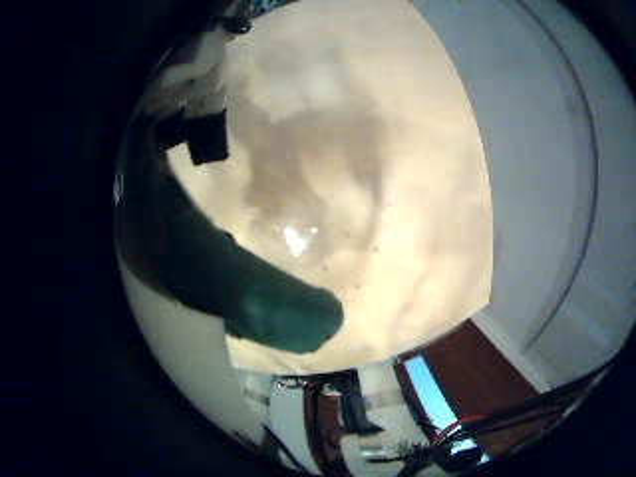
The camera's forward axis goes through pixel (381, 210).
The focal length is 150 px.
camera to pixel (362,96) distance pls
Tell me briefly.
The distance from the camera to pixel (362,96) is 0.148 m.
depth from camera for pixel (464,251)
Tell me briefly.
Along the camera's viewing axis, pixel (464,251) is 0.228 m out.
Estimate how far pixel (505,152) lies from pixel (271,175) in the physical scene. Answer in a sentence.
The direct distance between pixel (271,175) and pixel (505,152) works out to 0.431 m.
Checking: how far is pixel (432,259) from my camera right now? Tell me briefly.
Pixel (432,259) has a depth from the camera of 0.214 m.
